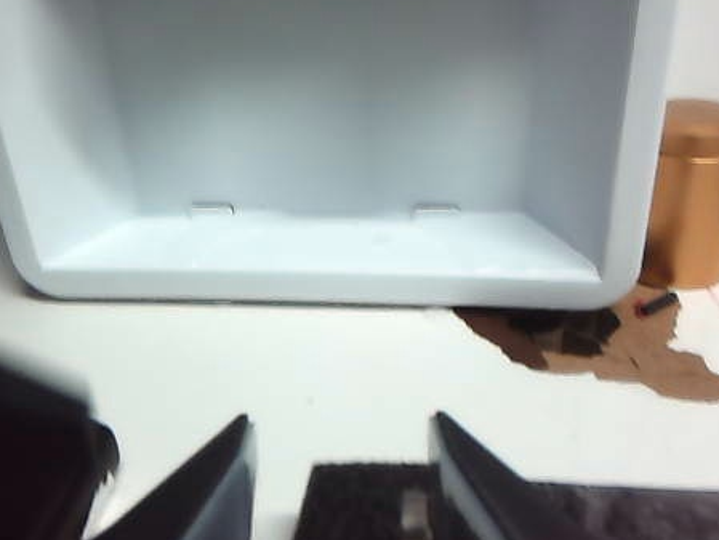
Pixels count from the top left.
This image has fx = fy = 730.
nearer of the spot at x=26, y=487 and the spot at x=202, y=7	the spot at x=26, y=487
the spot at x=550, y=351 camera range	26.3 cm
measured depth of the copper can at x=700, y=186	27.3 cm
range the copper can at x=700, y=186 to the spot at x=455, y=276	9.5 cm
